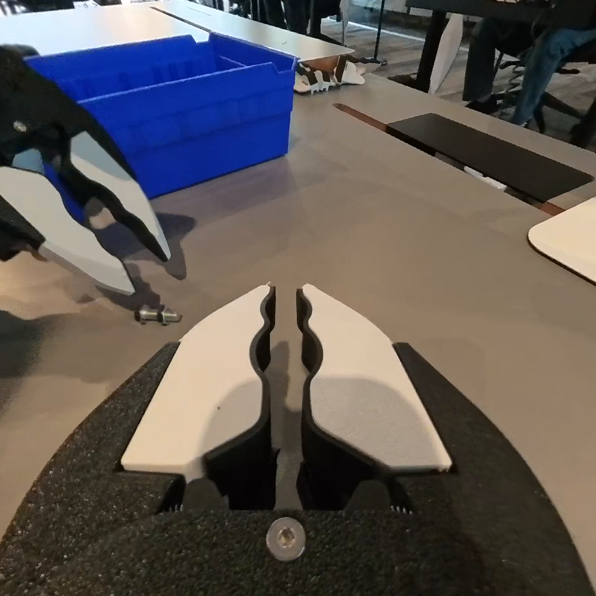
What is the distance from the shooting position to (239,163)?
40.1cm

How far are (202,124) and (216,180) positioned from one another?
0.064m

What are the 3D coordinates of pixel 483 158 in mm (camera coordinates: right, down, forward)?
(233, -175, 431)

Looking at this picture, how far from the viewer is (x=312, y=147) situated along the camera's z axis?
45.6 cm

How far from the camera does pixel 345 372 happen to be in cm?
8.3

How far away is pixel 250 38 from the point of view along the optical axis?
0.835 metres

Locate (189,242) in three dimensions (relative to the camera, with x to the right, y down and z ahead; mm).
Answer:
(-106, -52, 310)

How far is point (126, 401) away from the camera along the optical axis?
0.238 ft

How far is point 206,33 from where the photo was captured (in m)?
0.891

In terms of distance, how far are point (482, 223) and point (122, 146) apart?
356mm

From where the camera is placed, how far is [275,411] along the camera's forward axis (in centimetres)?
19.4

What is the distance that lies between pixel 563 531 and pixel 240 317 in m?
0.086

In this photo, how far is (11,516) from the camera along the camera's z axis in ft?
0.501

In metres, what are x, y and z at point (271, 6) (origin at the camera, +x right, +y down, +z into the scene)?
(-0.275, -2.827, 3.327)

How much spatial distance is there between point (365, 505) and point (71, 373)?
0.748ft

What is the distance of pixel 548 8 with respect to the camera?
1.307 meters

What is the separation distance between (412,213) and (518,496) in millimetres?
322
